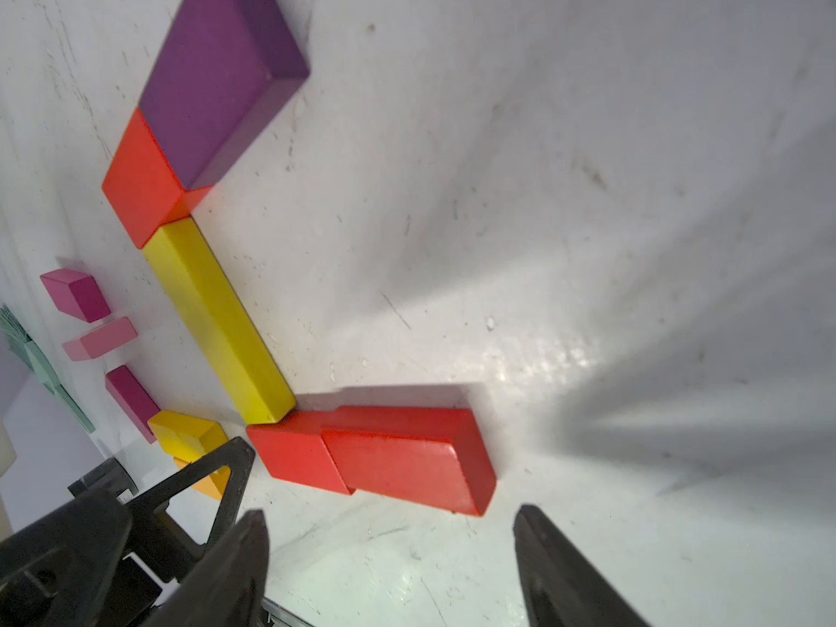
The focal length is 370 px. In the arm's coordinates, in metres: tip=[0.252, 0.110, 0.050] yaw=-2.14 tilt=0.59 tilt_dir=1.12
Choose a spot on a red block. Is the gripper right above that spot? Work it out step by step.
Red block: at (411, 454)
Going straight down, the gripper lands at: (435, 460)
Gap right in the picture ~ -0.008 m
Gap up in the picture ~ -0.003 m
Picture right, in the arm's axes = (cos(yaw), sin(yaw)) = (cos(-2.14), sin(-2.14)) = (-0.539, -0.842)
Picture up, in the arm's axes = (-sin(yaw), cos(yaw)) = (0.842, -0.539)
Move = gap right * picture right + gap up * picture up = -0.008 * (-0.539, -0.842) + (-0.003) * (0.842, -0.539) = (0.002, 0.008) m
New position = tip + move = (0.252, 0.110) + (0.002, 0.008) = (0.254, 0.118) m
Distance to move = sqrt(0.002**2 + 0.008**2) = 0.008 m
Lined up (within 0.02 m)? 0.008 < 0.02, so yes
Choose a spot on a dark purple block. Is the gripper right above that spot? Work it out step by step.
Dark purple block: at (228, 71)
Going straight down, the gripper lands at: (435, 460)
Gap right in the picture ~ -0.062 m
Gap up in the picture ~ 0.095 m
Picture right, in the arm's axes = (cos(yaw), sin(yaw)) = (cos(-2.14), sin(-2.14)) = (-0.539, -0.842)
Picture up, in the arm's axes = (-sin(yaw), cos(yaw)) = (0.842, -0.539)
Move = gap right * picture right + gap up * picture up = -0.062 * (-0.539, -0.842) + 0.095 * (0.842, -0.539) = (0.113, 0.001) m
New position = tip + move = (0.252, 0.110) + (0.113, 0.001) = (0.365, 0.111) m
Distance to move = sqrt(0.113**2 + 0.001**2) = 0.113 m
Lined up (within 0.02 m)? 0.113 >= 0.02, so no
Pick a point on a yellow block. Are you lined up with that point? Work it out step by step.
Yellow block: at (188, 272)
Going straight down, the gripper lands at: (435, 460)
Gap right in the picture ~ -0.113 m
Gap up in the picture ~ 0.032 m
Picture right, in the arm's axes = (cos(yaw), sin(yaw)) = (cos(-2.14), sin(-2.14)) = (-0.539, -0.842)
Picture up, in the arm's axes = (-sin(yaw), cos(yaw)) = (0.842, -0.539)
Move = gap right * picture right + gap up * picture up = -0.113 * (-0.539, -0.842) + 0.032 * (0.842, -0.539) = (0.088, 0.078) m
New position = tip + move = (0.252, 0.110) + (0.088, 0.078) = (0.340, 0.188) m
Distance to move = sqrt(0.088**2 + 0.078**2) = 0.118 m
Lined up (within 0.02 m)? 0.118 >= 0.02, so no
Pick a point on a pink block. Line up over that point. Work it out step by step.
Pink block: at (72, 288)
Going straight down, the gripper lands at: (435, 460)
Gap right in the picture ~ -0.271 m
Gap up in the picture ~ -0.017 m (measured in the arm's xy plane; from this camera angle, the point appears above the landing spot)
Picture right, in the arm's axes = (cos(yaw), sin(yaw)) = (cos(-2.14), sin(-2.14)) = (-0.539, -0.842)
Picture up, in the arm's axes = (-sin(yaw), cos(yaw)) = (0.842, -0.539)
Move = gap right * picture right + gap up * picture up = -0.271 * (-0.539, -0.842) + (-0.017) * (0.842, -0.539) = (0.132, 0.237) m
New position = tip + move = (0.252, 0.110) + (0.132, 0.237) = (0.384, 0.347) m
Distance to move = sqrt(0.132**2 + 0.237**2) = 0.271 m
Lined up before moving (within 0.02 m)? 0.271 >= 0.02, so no
